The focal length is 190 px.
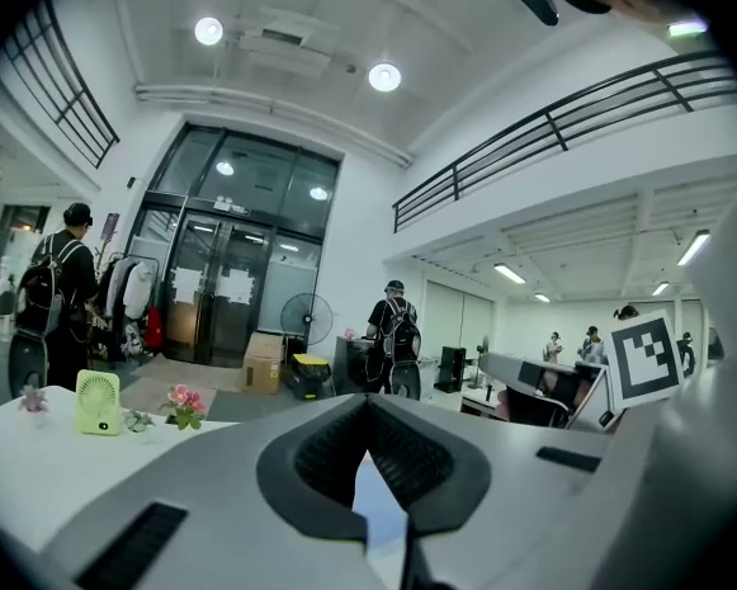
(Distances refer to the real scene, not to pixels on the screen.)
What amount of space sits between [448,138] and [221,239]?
4.753m

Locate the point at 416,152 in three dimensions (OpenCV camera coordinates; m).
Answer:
(1.174, -3.452, 4.023)

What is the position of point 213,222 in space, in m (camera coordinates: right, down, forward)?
(-2.801, -1.335, 2.830)

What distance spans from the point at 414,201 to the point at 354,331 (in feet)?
9.336

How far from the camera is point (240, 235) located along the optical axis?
10.056ft

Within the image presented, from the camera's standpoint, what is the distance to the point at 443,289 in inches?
201.72

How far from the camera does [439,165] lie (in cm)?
327.2

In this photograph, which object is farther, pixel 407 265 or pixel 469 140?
pixel 407 265

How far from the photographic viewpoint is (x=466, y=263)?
4.222 metres

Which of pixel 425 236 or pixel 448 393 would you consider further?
pixel 448 393

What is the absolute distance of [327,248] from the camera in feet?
11.737

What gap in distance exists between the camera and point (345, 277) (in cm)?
370.4

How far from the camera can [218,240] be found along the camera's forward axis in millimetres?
2881

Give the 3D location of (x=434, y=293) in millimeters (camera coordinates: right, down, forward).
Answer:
(1735, -38, 4935)

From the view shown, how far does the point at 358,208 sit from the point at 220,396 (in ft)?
13.378

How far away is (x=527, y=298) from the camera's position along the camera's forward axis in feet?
18.513

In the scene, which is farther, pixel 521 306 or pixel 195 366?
pixel 521 306

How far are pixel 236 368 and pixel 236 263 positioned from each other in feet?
6.232

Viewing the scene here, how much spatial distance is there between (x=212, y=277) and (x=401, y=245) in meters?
3.487

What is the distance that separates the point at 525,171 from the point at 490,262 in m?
2.442

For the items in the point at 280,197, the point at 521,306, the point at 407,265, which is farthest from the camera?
the point at 521,306

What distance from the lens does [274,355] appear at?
2596 millimetres

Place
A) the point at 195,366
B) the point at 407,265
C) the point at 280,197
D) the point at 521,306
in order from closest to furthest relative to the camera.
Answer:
the point at 195,366, the point at 280,197, the point at 407,265, the point at 521,306
